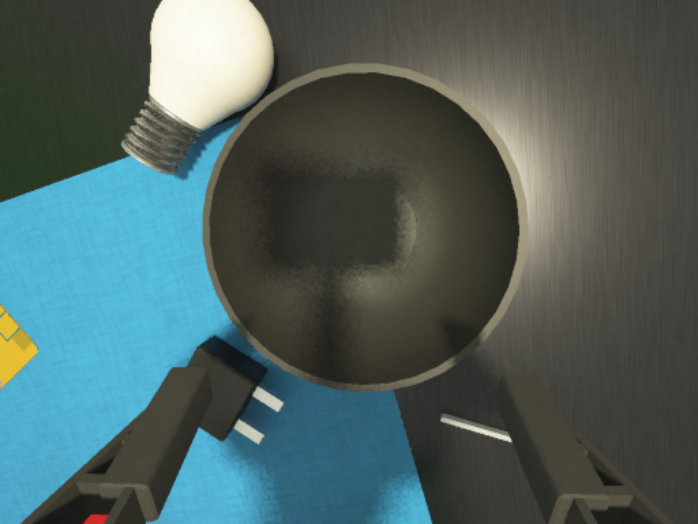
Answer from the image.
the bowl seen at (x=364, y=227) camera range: 193 millimetres
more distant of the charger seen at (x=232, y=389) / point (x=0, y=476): point (x=0, y=476)
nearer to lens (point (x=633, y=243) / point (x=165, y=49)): point (x=165, y=49)
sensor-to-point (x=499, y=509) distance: 209 millimetres
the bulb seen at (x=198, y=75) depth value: 154 millimetres
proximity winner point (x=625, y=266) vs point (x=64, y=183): point (x=625, y=266)
